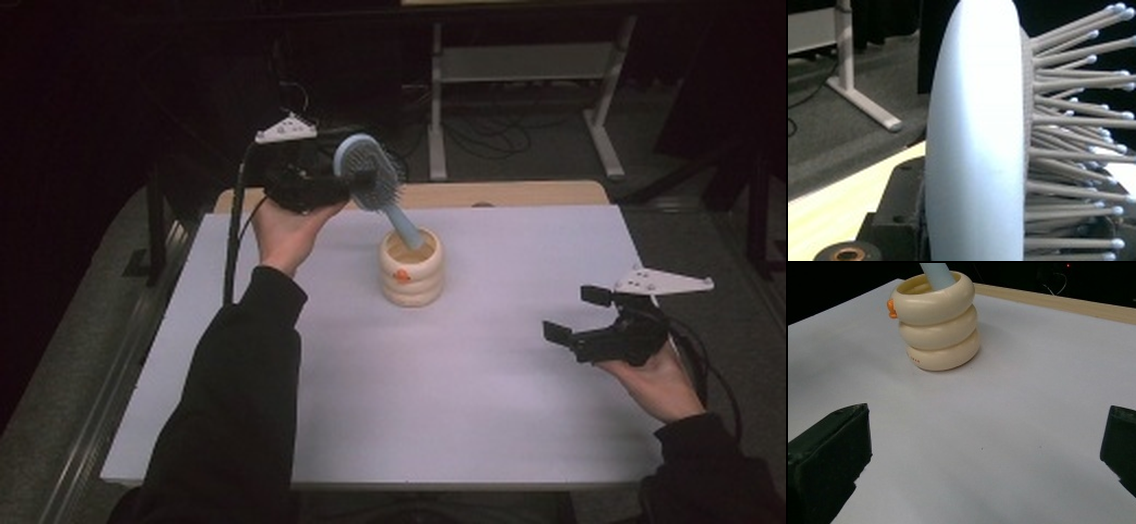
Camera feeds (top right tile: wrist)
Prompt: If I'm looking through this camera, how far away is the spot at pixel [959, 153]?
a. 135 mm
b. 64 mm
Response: b.

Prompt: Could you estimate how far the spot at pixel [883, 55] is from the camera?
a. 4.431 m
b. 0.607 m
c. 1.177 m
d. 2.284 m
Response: d.

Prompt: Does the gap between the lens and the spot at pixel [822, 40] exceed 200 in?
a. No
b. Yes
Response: a.

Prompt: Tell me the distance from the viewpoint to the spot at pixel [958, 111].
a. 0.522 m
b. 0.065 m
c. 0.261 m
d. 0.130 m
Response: b.

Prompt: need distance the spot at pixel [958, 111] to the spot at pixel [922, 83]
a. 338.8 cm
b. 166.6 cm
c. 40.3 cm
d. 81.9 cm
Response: b.

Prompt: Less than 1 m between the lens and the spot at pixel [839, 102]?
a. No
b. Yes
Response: a.

